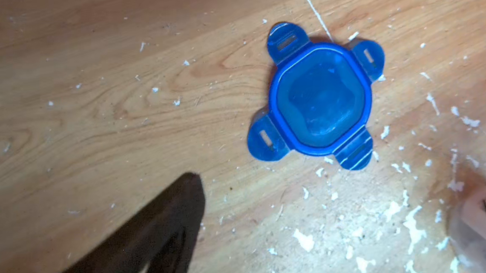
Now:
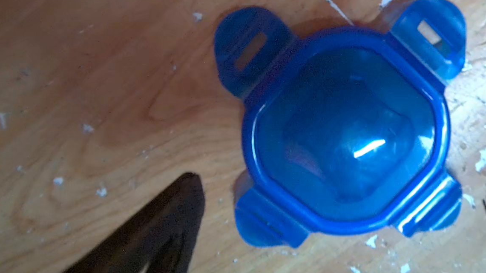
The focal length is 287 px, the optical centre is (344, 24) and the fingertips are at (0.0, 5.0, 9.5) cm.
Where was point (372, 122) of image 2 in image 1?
[336, 93]
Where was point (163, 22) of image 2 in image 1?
[247, 19]
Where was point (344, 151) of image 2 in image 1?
[319, 103]
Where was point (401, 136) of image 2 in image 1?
[348, 104]
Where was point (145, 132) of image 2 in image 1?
[216, 73]
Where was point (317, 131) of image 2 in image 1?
[309, 89]
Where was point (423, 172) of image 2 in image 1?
[355, 126]
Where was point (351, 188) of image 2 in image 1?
[318, 126]
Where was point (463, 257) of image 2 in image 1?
[368, 196]
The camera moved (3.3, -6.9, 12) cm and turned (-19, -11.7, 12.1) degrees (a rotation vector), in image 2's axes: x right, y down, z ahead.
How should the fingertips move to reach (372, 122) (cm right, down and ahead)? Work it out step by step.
Match in image 1: (336, 93)
Lens distortion: small
Corrected for the turn = (336, 93) rotated by (19, 11.7, -12.1) degrees = (399, -9)
Parallax in y = -9 - 122 = -131 px
Pixels from centre = -9 - 24 = -33 px
Depth = (focal length * move down - pixels from centre * move ahead) / parallax = (287 * (-6.9) - (-33) * 12) / (-131) = (-1980.3 - (-396)) / (-131) = -1584.3 / (-131) = 12.1 cm
Right of the camera ~ 1.2 cm
Down from the camera ~ 3.9 cm
From the fingertips = (right, down, depth) - fingertips = (1.2, 3.9, 12.1) - (0.0, 5.0, 9.5) = (1.2, -1.1, 2.6) cm
If I closed now, would that point be between the fingertips? no
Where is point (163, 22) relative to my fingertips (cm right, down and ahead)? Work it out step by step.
Match in image 1: (247, 19)
Lens distortion: small
Corrected for the turn = (247, 19) rotated by (19, 11.7, -12.1) degrees = (297, -62)
Parallax in x = 297 - 163 = 134 px
Pixels from centre = 297 - 344 = -47 px
Depth = (focal length * move right - pixels from centre * move ahead) / parallax = (287 * 3.3 - (-47) * 12) / 134 = (947.1 - (-564)) / 134 = 1511.1 / 134 = 11.3 cm
Right of the camera = (x - centre x) * depth / focal length = (163 - 344) * 11.3 / 287 = -7.1 cm
Down from the camera = (y - centre y) * depth / focal length = (22 - 24) * 11.3 / 287 = -0.1 cm
From the fingertips = (right, down, depth) - fingertips = (-7.1, -0.1, 11.3) - (0.0, 5.0, 9.5) = (-7.1, -5.1, 1.8) cm
If I closed now, would that point be between the fingertips? no
